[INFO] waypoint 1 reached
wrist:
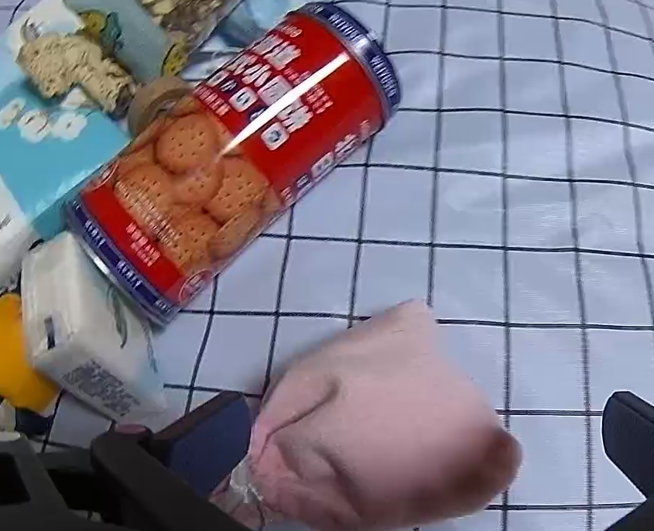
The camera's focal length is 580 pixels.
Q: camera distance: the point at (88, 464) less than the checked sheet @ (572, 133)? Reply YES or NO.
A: YES
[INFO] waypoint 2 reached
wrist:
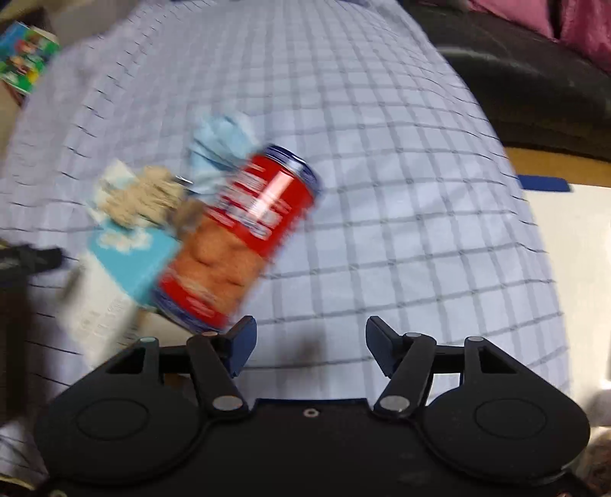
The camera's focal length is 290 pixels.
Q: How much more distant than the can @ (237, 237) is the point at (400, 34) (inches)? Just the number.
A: 10.2
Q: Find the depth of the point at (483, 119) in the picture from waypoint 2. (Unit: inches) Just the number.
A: 14.3
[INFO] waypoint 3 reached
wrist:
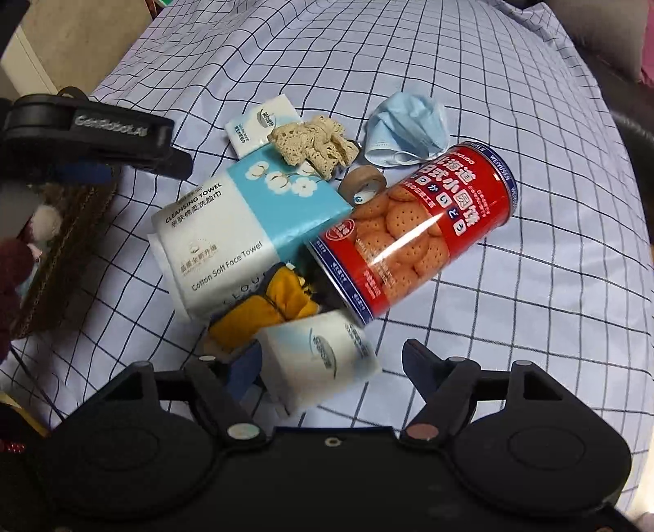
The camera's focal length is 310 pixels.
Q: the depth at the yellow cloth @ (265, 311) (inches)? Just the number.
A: 7.7
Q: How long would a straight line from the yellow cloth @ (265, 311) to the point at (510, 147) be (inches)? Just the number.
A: 11.1
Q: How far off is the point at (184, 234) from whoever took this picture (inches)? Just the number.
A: 8.2
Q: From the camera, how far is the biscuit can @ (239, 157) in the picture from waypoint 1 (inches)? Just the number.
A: 9.4
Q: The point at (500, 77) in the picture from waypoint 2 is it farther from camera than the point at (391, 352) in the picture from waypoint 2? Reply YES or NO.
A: YES
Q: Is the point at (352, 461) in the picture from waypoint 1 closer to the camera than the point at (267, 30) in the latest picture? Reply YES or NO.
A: YES
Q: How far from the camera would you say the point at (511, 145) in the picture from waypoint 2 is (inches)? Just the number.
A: 28.7
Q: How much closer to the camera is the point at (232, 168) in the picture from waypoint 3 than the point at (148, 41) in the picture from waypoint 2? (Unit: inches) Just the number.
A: 6.3
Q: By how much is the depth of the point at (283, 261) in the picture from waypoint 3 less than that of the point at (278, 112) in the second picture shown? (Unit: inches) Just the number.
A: 3.3
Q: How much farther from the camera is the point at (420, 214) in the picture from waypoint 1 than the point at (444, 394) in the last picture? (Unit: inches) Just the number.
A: 7.9
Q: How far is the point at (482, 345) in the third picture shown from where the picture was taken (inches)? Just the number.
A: 8.1
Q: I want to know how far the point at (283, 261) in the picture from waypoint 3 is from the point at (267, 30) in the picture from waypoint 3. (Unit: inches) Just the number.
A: 14.5
